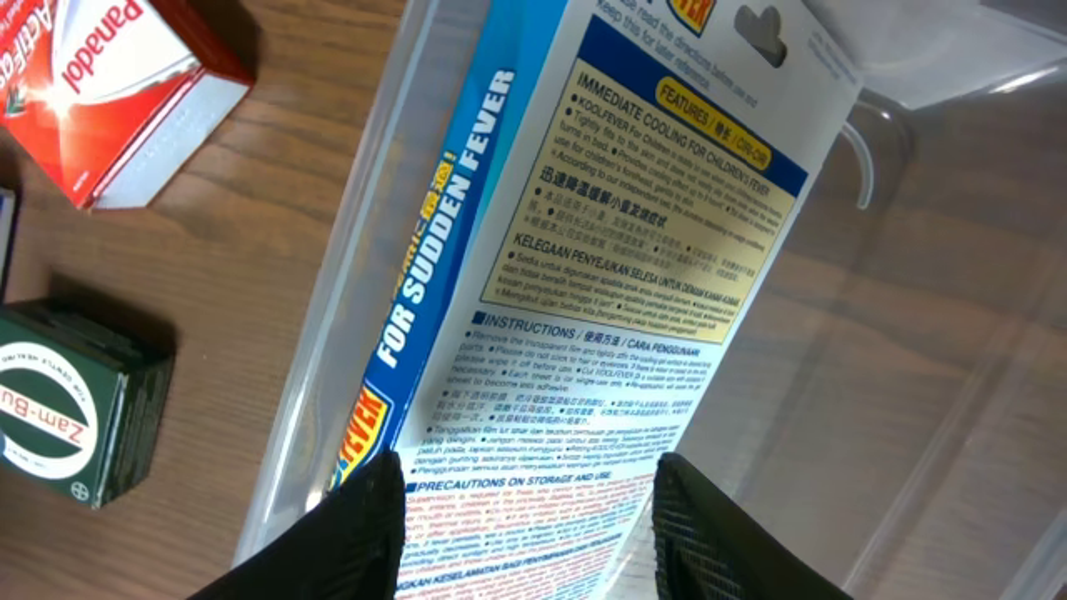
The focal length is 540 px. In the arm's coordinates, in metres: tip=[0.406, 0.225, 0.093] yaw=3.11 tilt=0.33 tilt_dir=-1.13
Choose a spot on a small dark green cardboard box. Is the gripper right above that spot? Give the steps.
Small dark green cardboard box: pixel (84, 375)
Where the gripper would land: (573, 355)
Gap right in the image ≈ -0.181 m
Gap up in the image ≈ -0.011 m
Image right, in the arm's axes = (cos(yaw), sin(yaw)) = (cos(3.11), sin(3.11)) = (-1.000, 0.032)
Image up, in the arm's axes = (-sin(yaw), cos(yaw)) = (-0.032, -1.000)
Move = gap right × image right + gap up × image up = -0.181 × (-1.000, 0.032) + (-0.011) × (-0.032, -1.000) = (0.181, 0.005) m
New position = tip + move = (0.406, 0.225) + (0.181, 0.005) = (0.587, 0.230) m
Length of the move = √(0.181² + 0.005²) = 0.181 m
Lined up (within 0.02 m)? 0.181 ≥ 0.02, so no
